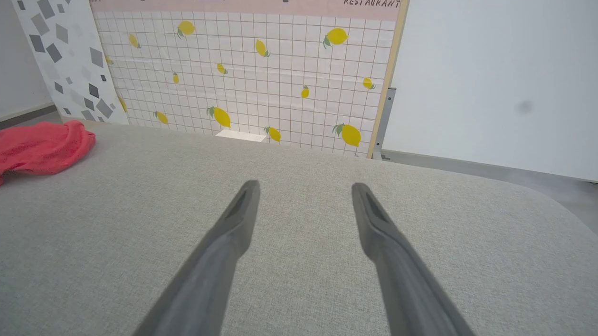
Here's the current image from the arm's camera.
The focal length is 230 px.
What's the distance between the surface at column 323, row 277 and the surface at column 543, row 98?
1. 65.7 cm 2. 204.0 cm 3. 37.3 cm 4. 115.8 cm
4. 115.8 cm
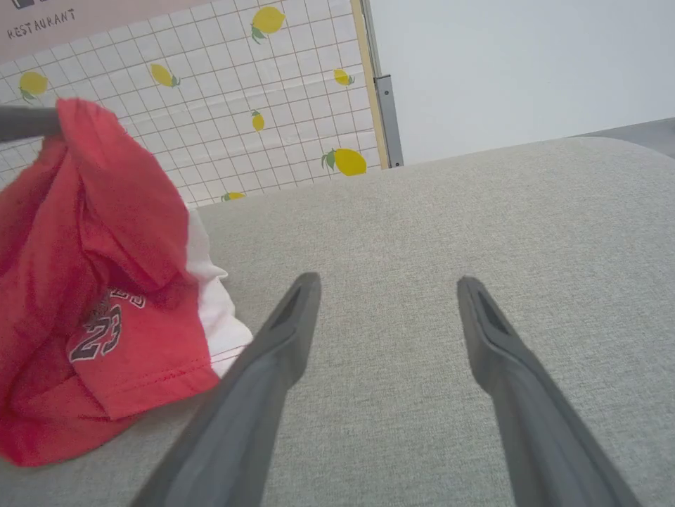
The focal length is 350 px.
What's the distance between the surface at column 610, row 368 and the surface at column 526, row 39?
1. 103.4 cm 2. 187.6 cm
1. 103.4 cm
